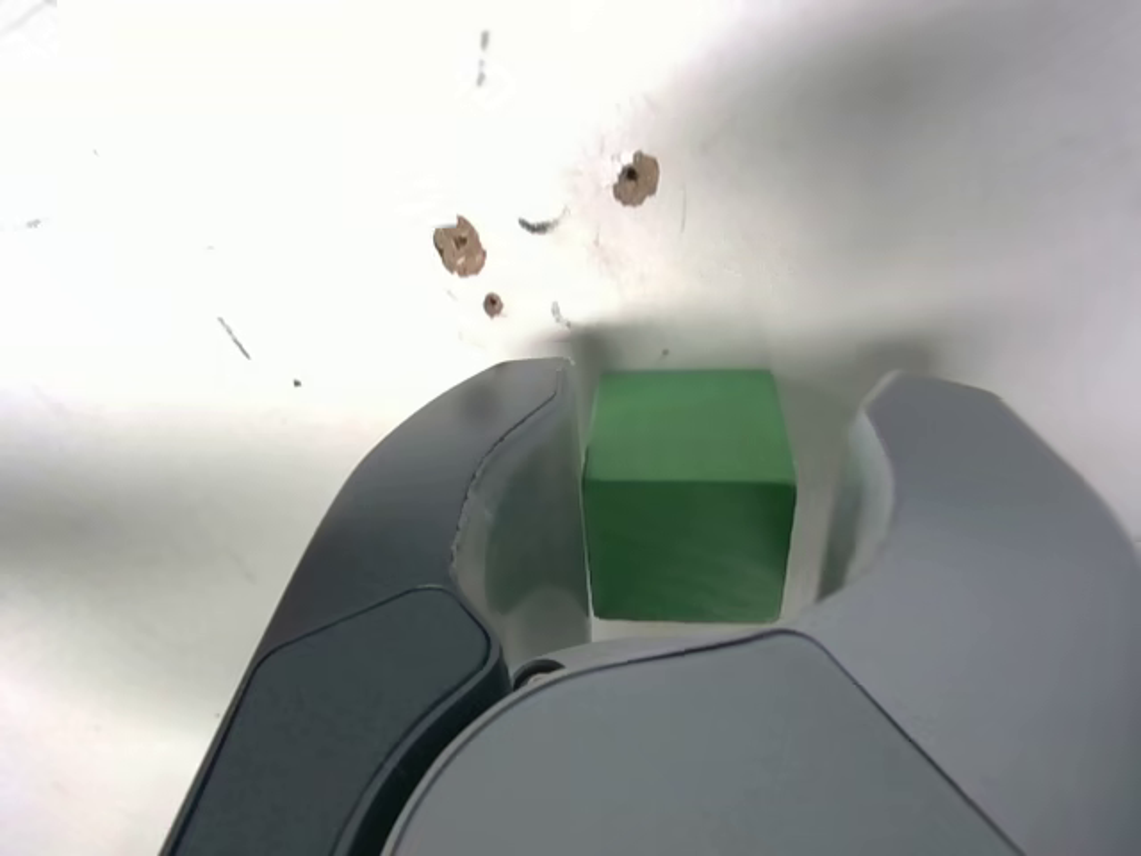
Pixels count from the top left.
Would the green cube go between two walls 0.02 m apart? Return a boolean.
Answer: false
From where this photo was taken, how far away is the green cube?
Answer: Estimated at 0.119 m.
